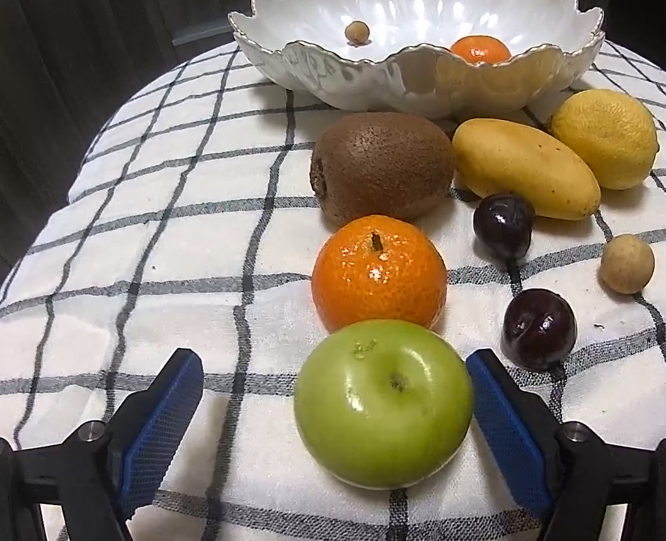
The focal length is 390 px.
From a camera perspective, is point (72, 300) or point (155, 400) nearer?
point (155, 400)

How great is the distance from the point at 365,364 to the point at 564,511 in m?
0.057

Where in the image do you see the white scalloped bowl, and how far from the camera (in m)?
(519, 73), 0.160 m

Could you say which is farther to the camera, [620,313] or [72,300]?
[72,300]

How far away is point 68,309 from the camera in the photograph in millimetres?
171

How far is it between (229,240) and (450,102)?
13.8cm

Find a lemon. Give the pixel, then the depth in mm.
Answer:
[606,138], 146 mm

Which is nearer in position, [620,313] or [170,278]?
[620,313]

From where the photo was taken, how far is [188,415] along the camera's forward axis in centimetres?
9.8

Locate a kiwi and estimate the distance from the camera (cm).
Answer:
(383, 167), 14.6 cm

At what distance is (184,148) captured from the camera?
0.824ft

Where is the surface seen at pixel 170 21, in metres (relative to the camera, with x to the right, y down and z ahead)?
(-0.361, -0.544, 0.671)

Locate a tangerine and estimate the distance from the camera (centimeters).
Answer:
(480,49), 20.4 centimeters

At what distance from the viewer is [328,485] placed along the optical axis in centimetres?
11.0

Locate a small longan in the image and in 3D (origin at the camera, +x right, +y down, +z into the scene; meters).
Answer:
(627, 264), at (0.119, -0.001, 0.124)

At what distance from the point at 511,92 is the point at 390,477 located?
19.0cm

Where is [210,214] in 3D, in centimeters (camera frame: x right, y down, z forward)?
(-6.6, -3.0, 20.1)

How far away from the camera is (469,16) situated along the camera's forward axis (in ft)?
1.007

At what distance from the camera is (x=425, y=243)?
128 millimetres

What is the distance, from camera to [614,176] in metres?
0.154

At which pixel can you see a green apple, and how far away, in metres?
(383, 402), 0.085 metres

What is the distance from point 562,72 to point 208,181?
221mm

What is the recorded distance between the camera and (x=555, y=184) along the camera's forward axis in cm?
14.7
